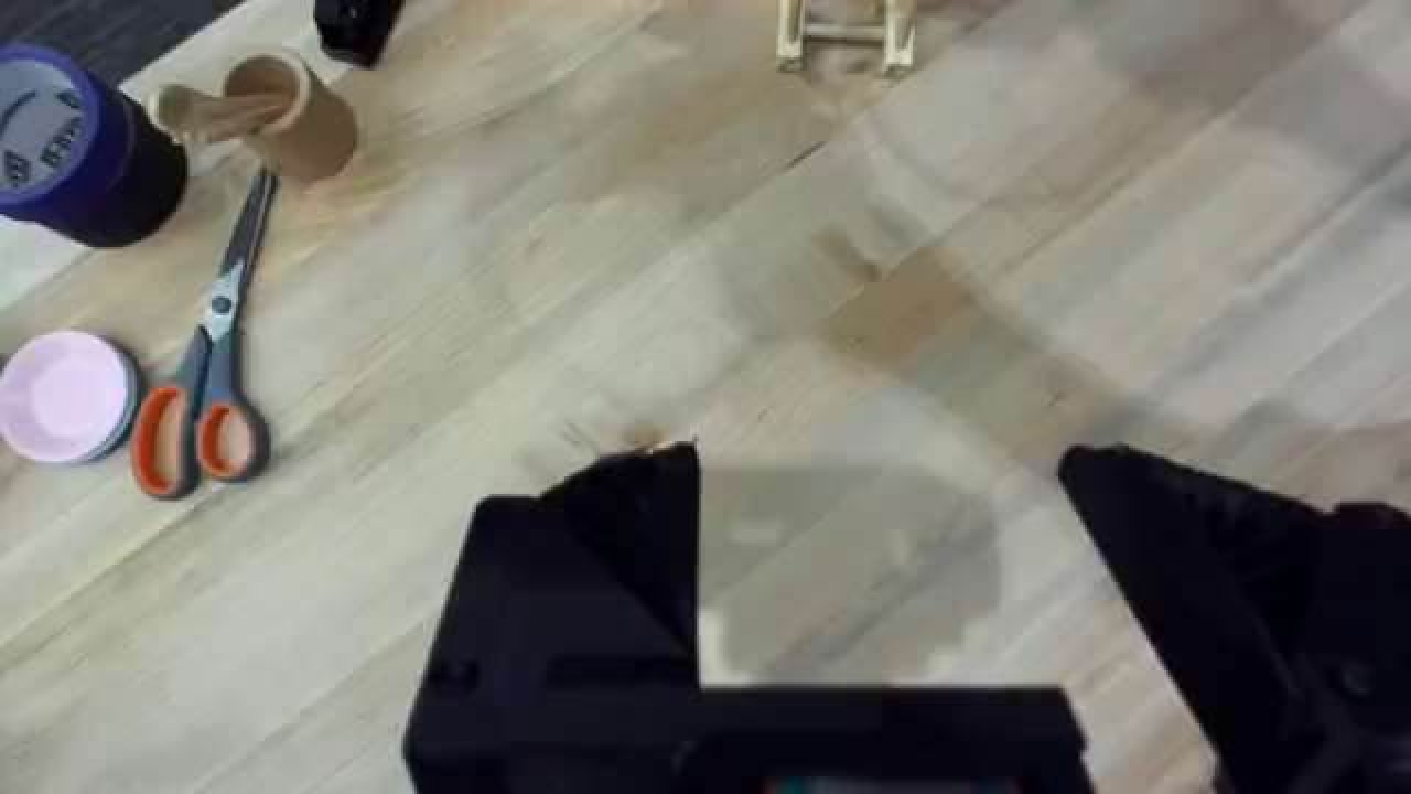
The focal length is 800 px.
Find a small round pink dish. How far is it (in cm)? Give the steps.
Position in the image: (62, 395)
Edges: (70, 331), (70, 462)
Size in pixels = 462 - 331 = 131 px
True size ≈ 7.9 cm
Depth = focal length · true size / size in pixels = 800 · 7.9 / 131 = 48.2 cm
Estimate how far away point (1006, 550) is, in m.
0.456
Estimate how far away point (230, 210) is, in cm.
51.2
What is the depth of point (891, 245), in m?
0.488
